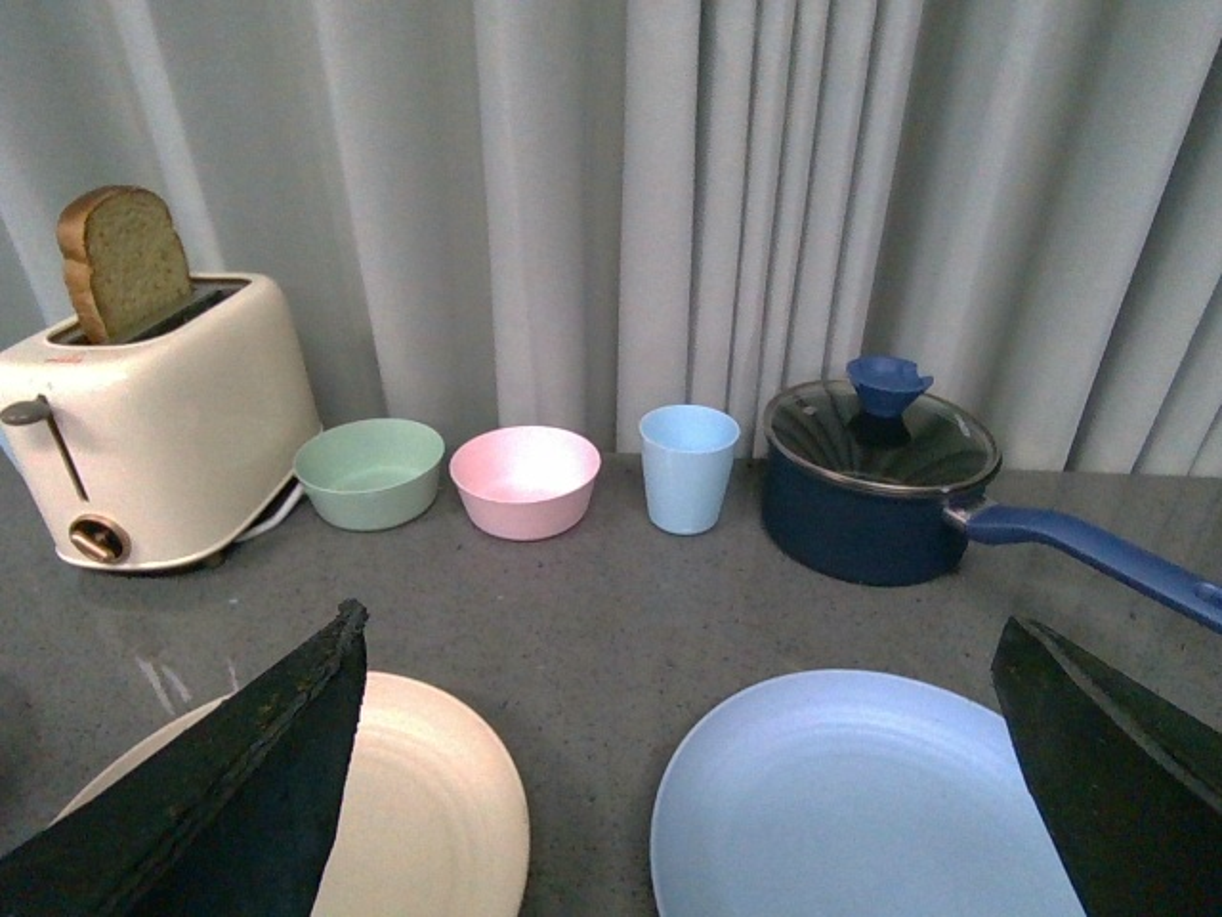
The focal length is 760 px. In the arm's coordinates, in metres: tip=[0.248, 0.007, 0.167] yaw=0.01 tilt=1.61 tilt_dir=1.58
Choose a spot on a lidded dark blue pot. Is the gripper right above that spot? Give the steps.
Lidded dark blue pot: at (879, 480)
Spot straight below the gripper: below the image
Gap right in the image ≈ 0.162 m
Gap up in the image ≈ 0.361 m
Image right, in the arm's axes = (cos(yaw), sin(yaw)) = (cos(0.01), sin(0.01)) = (1.000, 0.010)
Image up, in the arm's axes = (-sin(yaw), cos(yaw)) = (-0.010, 1.000)
Move = gap right * image right + gap up * image up = 0.162 * (1.000, 0.010) + 0.361 * (-0.010, 1.000) = (0.158, 0.363) m
Target = tip + move = (0.248, 0.007) + (0.158, 0.363) = (0.406, 0.370) m
Length of the move = sqrt(0.158^2 + 0.363^2) = 0.396 m
Lined up (within 0.02 m)? 0.396 >= 0.02, so no
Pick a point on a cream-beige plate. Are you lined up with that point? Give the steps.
Cream-beige plate: at (411, 805)
Spot straight below the gripper: below the image
Gap right in the image ≈ -0.114 m
Gap up in the image ≈ 0.174 m
Image right, in the arm's axes = (cos(yaw), sin(yaw)) = (cos(0.01), sin(0.01)) = (1.000, 0.010)
Image up, in the arm's axes = (-sin(yaw), cos(yaw)) = (-0.010, 1.000)
Move = gap right * image right + gap up * image up = -0.114 * (1.000, 0.010) + 0.174 * (-0.010, 1.000) = (-0.116, 0.173) m
Target = tip + move = (0.248, 0.007) + (-0.116, 0.173) = (0.132, 0.180) m
Length of the move = sqrt((-0.116)^2 + 0.173^2) = 0.208 m
Lined up (within 0.02 m)? 0.208 >= 0.02, so no
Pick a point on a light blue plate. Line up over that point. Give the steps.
Light blue plate: at (860, 805)
Spot straight below the gripper: below the image
Gap right in the image ≈ 0.111 m
Gap up in the image ≈ 0.182 m
Image right, in the arm's axes = (cos(yaw), sin(yaw)) = (cos(0.01), sin(0.01)) = (1.000, 0.010)
Image up, in the arm's axes = (-sin(yaw), cos(yaw)) = (-0.010, 1.000)
Move = gap right * image right + gap up * image up = 0.111 * (1.000, 0.010) + 0.182 * (-0.010, 1.000) = (0.109, 0.183) m
Target = tip + move = (0.248, 0.007) + (0.109, 0.183) = (0.357, 0.190) m
Length of the move = sqrt(0.109^2 + 0.183^2) = 0.213 m
Lined up before the move (within 0.02 m)? 0.213 >= 0.02, so no
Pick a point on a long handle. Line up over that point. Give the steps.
Long handle: at (1108, 558)
Spot straight below the gripper: below the image
Gap right in the image ≈ 0.264 m
Gap up in the image ≈ 0.273 m
Image right, in the arm's axes = (cos(yaw), sin(yaw)) = (cos(0.01), sin(0.01)) = (1.000, 0.010)
Image up, in the arm's axes = (-sin(yaw), cos(yaw)) = (-0.010, 1.000)
Move = gap right * image right + gap up * image up = 0.264 * (1.000, 0.010) + 0.273 * (-0.010, 1.000) = (0.261, 0.276) m
Target = tip + move = (0.248, 0.007) + (0.261, 0.276) = (0.509, 0.283) m
Length of the move = sqrt(0.261^2 + 0.276^2) = 0.380 m
Lined up before the move (within 0.02 m)? 0.380 >= 0.02, so no
